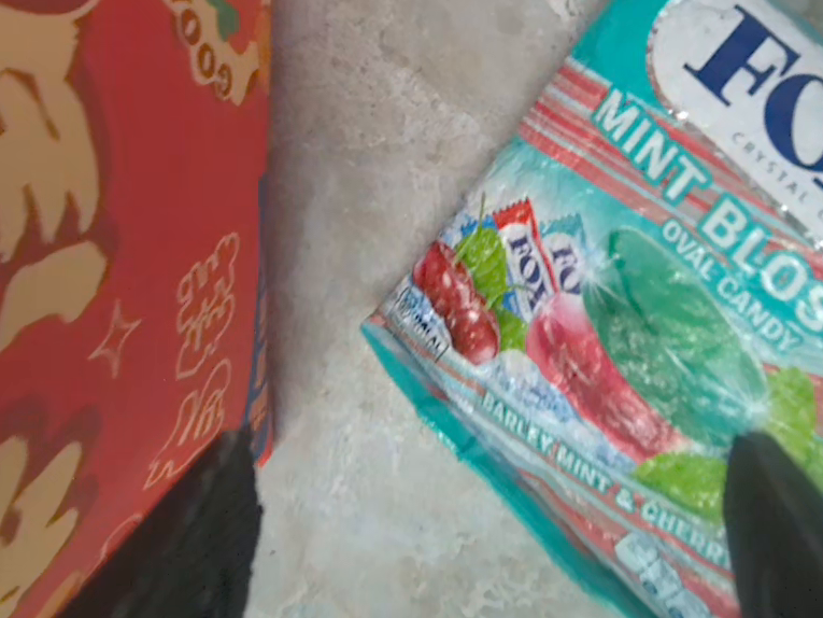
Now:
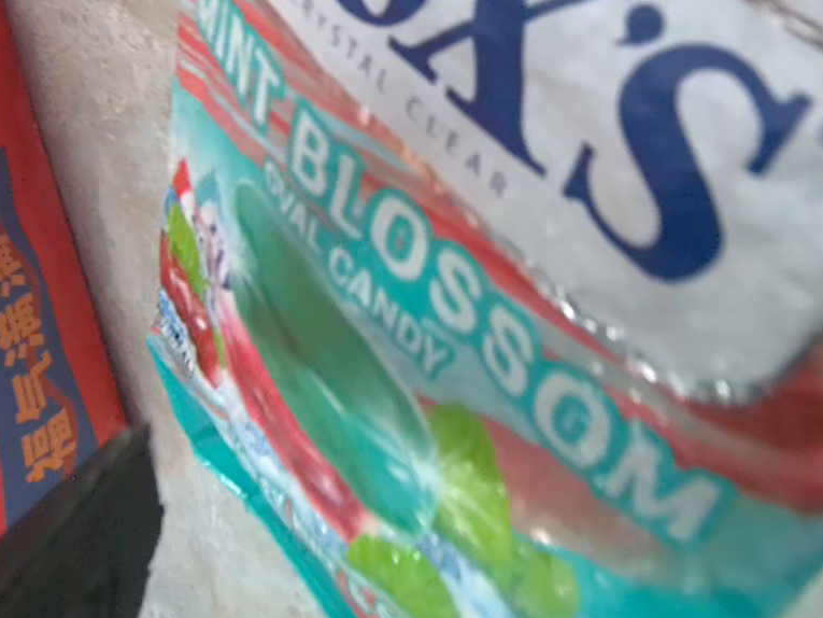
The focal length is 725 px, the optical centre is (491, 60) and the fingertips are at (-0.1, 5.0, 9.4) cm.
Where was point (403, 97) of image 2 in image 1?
[817, 207]
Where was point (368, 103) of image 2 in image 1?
[787, 205]
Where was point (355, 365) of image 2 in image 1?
[716, 345]
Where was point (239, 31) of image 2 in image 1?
[659, 141]
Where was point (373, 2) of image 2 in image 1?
[805, 157]
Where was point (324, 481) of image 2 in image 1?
[637, 421]
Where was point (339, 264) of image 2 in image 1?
[727, 287]
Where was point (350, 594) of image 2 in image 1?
[611, 503]
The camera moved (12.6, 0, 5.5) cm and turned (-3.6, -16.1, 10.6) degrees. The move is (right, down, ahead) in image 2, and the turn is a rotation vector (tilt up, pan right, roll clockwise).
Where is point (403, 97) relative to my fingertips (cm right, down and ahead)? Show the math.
Match in image 1: (817, 207)
Lens distortion: small
Corrected for the turn = (817, 207) rotated by (3.6, 16.1, -10.6) degrees = (1124, 89)
Shift in x = 1124 - 403 = 721 px
Pixels from centre = 1124 - 491 = 633 px
Depth = (focal length · move right - pixels from centre · move ahead) / shift = (725 · 12.6 - 633 · 5.5) / 721 = (9135 - 3481.5) / 721 = 5653.5 / 721 = 7.8 cm
Right of the camera = (x - centre x) · depth / focal length = (403 - 491) · 7.8 / 725 = -0.9 cm
Down from the camera = (y - centre y) · depth / focal length = (97 - 60) · 7.8 / 725 = 0.4 cm
Offset = (right, down, depth) - fingertips = (-0.9, 0.4, 7.8) - (-0.1, 5.0, 9.4) = (-0.8, -4.6, -1.6) cm
Would the fingertips close on that exact spot? no
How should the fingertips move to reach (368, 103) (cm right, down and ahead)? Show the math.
Match in image 1: (787, 205)
Lens distortion: small
Corrected for the turn = (787, 205) rotated by (3.6, 16.1, -10.6) degrees = (1081, 93)
Shift in x = 1081 - 368 = 713 px
Pixels from centre = 1081 - 491 = 590 px
Depth = (focal length · move right - pixels from centre · move ahead) / shift = (725 · 12.6 - 590 · 5.5) / 713 = (9135 - 3245) / 713 = 5890 / 713 = 8.3 cm
Right of the camera = (x - centre x) · depth / focal length = (368 - 491) · 8.3 / 725 = -1.4 cm
Down from the camera = (y - centre y) · depth / focal length = (103 - 60) · 8.3 / 725 = 0.5 cm
Offset = (right, down, depth) - fingertips = (-1.4, 0.5, 8.3) - (-0.1, 5.0, 9.4) = (-1.3, -4.5, -1.1) cm
Would the fingertips close on that exact spot? no
